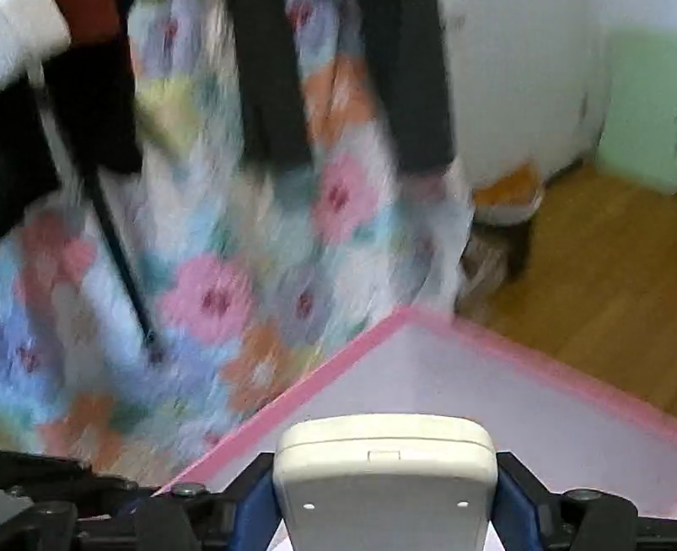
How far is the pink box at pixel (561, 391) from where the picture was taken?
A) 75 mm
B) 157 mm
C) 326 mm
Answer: C)
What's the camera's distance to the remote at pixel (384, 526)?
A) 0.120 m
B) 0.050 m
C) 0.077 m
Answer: A)
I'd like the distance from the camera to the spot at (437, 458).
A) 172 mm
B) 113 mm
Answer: B)
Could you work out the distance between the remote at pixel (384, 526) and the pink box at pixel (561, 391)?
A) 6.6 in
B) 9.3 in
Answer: B)
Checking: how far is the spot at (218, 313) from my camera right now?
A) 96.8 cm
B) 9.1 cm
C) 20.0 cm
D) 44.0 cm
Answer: A)
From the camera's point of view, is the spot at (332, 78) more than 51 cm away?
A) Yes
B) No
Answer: A)
